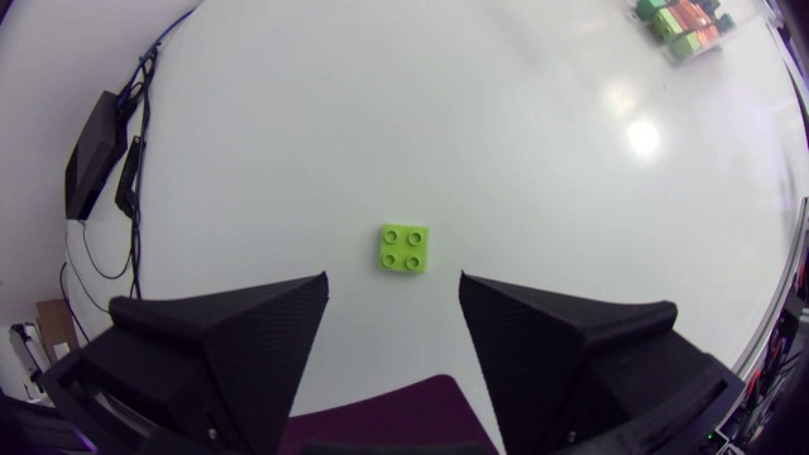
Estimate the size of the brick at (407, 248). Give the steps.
Real size ~ 3.4 cm
Edge pixels: (379, 246), (427, 250)
Size in pixels = sqrt((427 - 379)**2 + (250 - 246)**2) = 48 px
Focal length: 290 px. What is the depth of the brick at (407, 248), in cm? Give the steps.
Distance from the camera = focal length * real size / size in pixels = 290 * 3.4 / 48 = 20.5 cm
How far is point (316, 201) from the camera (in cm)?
22.5
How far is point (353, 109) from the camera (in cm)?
22.5
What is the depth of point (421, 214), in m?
0.210
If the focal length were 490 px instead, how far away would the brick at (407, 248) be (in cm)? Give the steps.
Distance from the camera = focal length * real size / size in pixels = 490 * 3.4 / 48 = 34.7 cm
